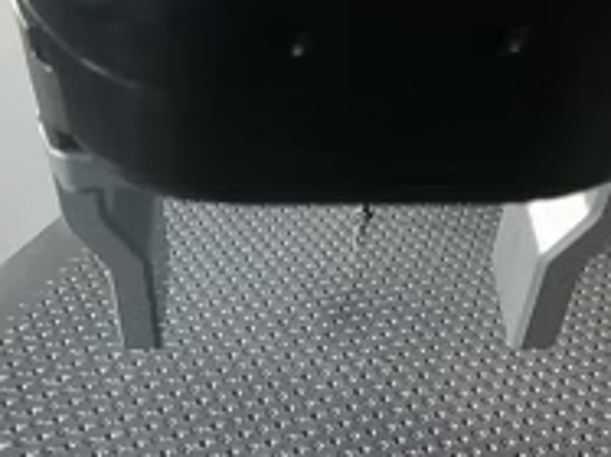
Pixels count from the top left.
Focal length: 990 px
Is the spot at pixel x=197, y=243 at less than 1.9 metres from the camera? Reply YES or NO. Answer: YES.
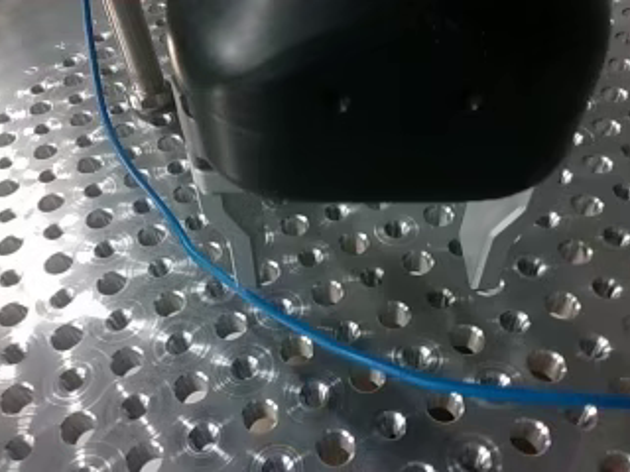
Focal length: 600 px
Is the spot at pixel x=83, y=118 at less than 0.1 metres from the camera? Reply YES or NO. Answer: NO.
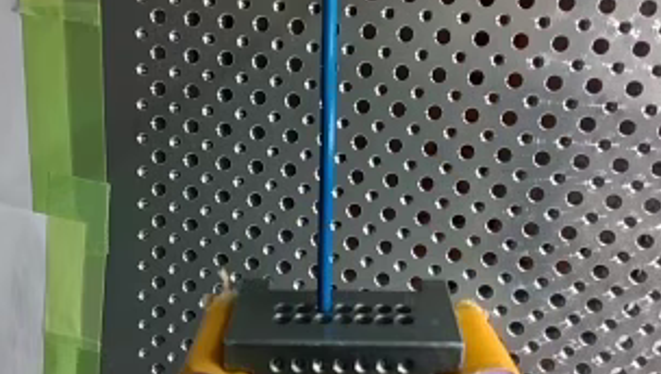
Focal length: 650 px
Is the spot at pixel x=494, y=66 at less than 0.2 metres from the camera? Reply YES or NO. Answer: NO.
